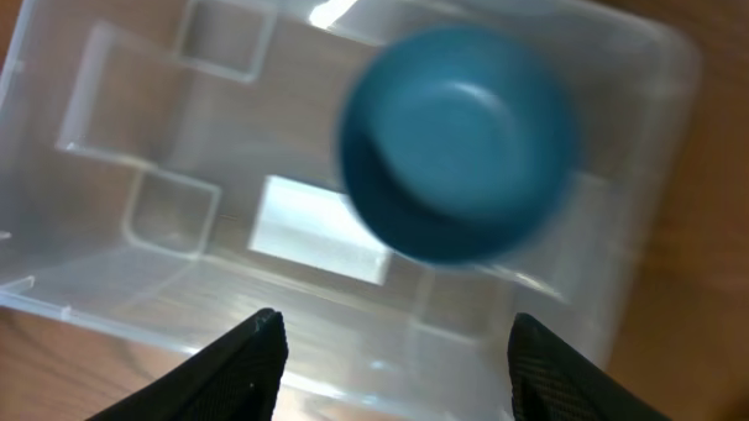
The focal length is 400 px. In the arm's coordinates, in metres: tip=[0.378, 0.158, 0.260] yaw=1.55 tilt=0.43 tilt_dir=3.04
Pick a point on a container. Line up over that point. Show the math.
Container: pixel (179, 225)
Spot straight below the gripper: (383, 247)
Offset right in the image ≈ -0.183 m
Offset up in the image ≈ 0.010 m
Image right, in the arm's axes = (cos(yaw), sin(yaw)) = (cos(1.55), sin(1.55)) = (0.021, 1.000)
Image up, in the arm's axes = (-sin(yaw), cos(yaw)) = (-1.000, 0.021)
Move = offset right * image right + offset up * image up = -0.183 * (0.021, 1.000) + 0.010 * (-1.000, 0.021) = (-0.014, -0.183) m
New position = tip + move = (0.378, 0.158) + (-0.014, -0.183) = (0.364, -0.025) m
Length of the move = sqrt((-0.014)^2 + (-0.183)^2) = 0.184 m
Already lined up (within 0.02 m)? 0.184 >= 0.02, so no
